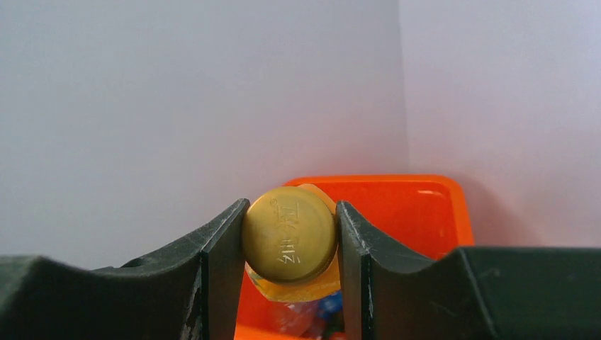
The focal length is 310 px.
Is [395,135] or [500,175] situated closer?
[500,175]

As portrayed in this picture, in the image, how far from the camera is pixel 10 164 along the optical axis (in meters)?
0.42

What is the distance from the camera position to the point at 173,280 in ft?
0.20

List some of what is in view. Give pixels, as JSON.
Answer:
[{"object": "clear bottle", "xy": [289, 247]}]

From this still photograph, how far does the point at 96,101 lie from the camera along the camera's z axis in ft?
1.41

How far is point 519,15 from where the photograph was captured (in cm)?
33.2

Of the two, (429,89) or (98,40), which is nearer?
(98,40)

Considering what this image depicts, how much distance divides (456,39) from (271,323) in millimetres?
483

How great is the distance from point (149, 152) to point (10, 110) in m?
0.17

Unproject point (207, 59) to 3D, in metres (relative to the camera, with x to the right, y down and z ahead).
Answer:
(-0.148, -0.164, 0.460)

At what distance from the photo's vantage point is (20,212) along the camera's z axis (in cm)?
44.8

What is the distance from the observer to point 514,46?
0.35m

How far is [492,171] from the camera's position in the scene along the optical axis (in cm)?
44.3

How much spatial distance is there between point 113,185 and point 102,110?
0.386 ft

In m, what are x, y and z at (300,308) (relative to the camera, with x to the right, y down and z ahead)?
(-0.009, 0.202, 0.443)

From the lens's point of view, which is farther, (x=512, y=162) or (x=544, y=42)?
(x=512, y=162)

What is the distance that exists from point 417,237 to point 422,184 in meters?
0.11

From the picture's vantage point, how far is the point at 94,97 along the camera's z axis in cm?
42.8
